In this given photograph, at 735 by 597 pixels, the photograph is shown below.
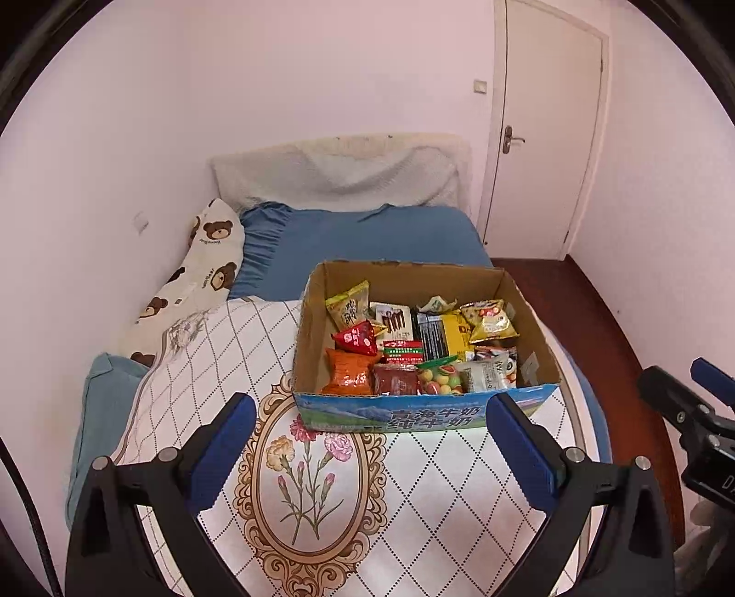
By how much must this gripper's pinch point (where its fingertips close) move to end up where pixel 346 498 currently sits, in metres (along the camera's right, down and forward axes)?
(-0.029, 0.201, 0.167)

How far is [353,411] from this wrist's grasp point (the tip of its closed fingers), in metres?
0.184

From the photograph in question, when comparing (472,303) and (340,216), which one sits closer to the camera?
(472,303)

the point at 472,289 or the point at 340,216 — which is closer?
the point at 472,289

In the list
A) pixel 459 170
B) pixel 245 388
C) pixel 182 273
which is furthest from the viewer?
pixel 459 170

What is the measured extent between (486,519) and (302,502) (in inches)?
9.20

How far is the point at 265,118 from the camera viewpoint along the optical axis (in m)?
1.196

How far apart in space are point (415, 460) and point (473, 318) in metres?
0.243

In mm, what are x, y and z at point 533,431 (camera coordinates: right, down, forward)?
(54, 40, 76)

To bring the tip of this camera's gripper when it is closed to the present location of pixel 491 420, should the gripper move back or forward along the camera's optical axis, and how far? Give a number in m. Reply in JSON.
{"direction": "back", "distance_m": 0.028}

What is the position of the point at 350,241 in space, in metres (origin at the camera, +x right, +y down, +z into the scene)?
(-0.090, -0.321, 1.292)

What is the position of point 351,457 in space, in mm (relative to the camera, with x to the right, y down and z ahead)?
(-24, 192, 336)

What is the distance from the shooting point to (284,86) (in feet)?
3.541

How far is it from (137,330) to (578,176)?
2650 mm

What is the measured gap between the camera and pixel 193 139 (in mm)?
1086

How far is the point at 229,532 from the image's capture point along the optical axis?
0.854 feet

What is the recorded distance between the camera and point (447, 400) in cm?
28.1

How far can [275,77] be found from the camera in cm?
103.5

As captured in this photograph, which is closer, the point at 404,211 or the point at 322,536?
the point at 322,536

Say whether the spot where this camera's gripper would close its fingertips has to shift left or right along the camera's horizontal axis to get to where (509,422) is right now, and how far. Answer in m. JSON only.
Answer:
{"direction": "right", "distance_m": 0.050}

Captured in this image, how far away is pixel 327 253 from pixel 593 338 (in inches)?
66.99

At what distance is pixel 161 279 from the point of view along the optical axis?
1.023 meters

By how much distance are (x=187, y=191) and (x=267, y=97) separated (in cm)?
65.0

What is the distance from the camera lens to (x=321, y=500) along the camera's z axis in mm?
295

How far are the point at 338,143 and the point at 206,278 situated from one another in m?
0.952

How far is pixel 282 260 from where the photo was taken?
3.905 ft

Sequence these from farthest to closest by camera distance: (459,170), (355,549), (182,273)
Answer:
(459,170) → (182,273) → (355,549)
